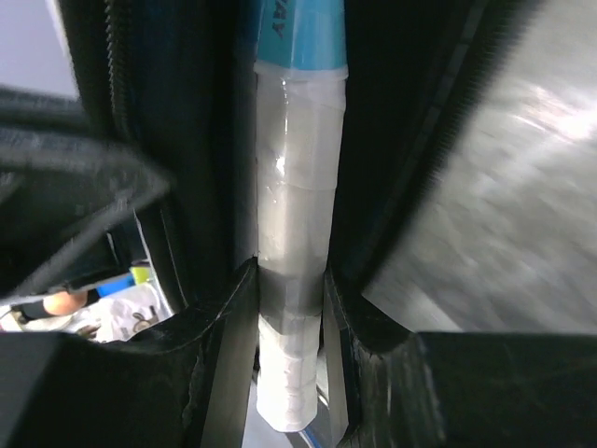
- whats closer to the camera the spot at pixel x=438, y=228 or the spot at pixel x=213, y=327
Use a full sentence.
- For the spot at pixel x=438, y=228 versus the spot at pixel x=213, y=327, closer to the camera is the spot at pixel x=213, y=327.
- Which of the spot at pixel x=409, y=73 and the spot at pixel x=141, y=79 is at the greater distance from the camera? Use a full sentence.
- Between the spot at pixel x=409, y=73 and the spot at pixel x=141, y=79, the greater distance from the camera belongs to the spot at pixel x=409, y=73.
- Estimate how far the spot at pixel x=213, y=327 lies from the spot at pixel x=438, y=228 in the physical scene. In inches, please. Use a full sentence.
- The distance of the spot at pixel x=438, y=228 from the spot at pixel x=213, y=327 is about 3.4 inches.
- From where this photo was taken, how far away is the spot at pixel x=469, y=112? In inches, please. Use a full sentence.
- The camera sees the spot at pixel x=469, y=112 at a depth of 4.2 inches.
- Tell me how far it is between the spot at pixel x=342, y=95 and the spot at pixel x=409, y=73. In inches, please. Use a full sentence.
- Measured in 3D, the distance from the spot at pixel x=342, y=95 to the spot at pixel x=409, y=73 is 1.2 inches.
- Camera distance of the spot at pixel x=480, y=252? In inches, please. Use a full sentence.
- From where the picture was taken, the spot at pixel x=480, y=252 is about 4.7 inches away.
